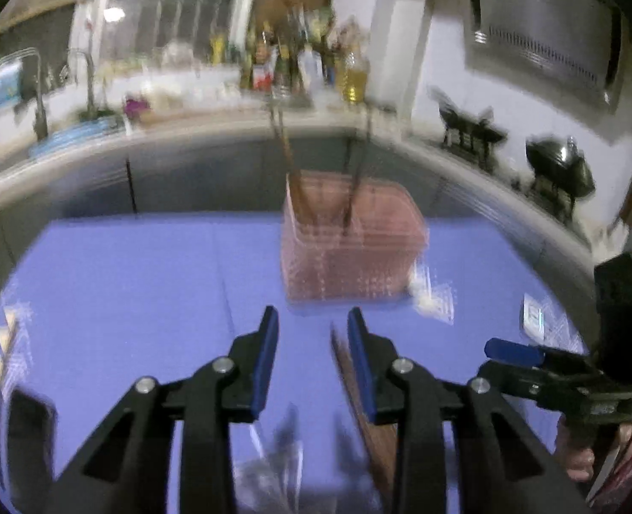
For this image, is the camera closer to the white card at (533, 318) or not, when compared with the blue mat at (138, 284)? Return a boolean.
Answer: false
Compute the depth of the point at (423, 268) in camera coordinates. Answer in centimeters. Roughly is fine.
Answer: ~43 cm
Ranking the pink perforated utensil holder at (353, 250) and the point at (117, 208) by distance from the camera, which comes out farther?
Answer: the point at (117, 208)
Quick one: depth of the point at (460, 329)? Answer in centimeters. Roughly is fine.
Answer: ~33 cm
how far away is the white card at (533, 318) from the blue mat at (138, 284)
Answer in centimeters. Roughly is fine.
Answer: ~64 cm
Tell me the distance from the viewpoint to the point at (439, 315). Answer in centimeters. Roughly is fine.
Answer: ~34 cm
